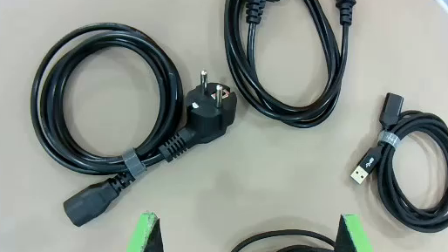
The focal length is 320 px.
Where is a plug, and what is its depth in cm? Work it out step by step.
Location: (212, 102)
Endpoints: (180, 154), (224, 85)
Span in pixels = sqrt((224 - 180)^2 + (154 - 85)^2) = 82 px
Physical span: about 6.1 cm
Depth = focal length * physical span / span in pixels = 320 * 6.1 / 82 = 23.8 cm
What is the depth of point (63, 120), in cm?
22.8
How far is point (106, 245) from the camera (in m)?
0.229
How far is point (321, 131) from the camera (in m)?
0.271
